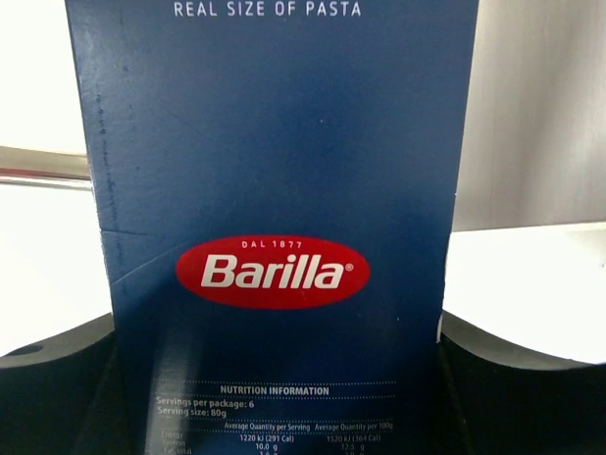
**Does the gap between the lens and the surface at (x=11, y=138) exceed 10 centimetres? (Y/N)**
Y.

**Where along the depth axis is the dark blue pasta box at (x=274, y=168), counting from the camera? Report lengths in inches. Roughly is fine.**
3 inches.

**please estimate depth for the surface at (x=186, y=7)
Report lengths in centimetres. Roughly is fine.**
6 centimetres.

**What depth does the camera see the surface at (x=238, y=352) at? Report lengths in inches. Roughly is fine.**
3 inches.

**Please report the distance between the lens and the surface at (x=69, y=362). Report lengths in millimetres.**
64 millimetres.

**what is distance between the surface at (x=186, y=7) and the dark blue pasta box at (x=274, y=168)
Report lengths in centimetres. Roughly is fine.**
3 centimetres.

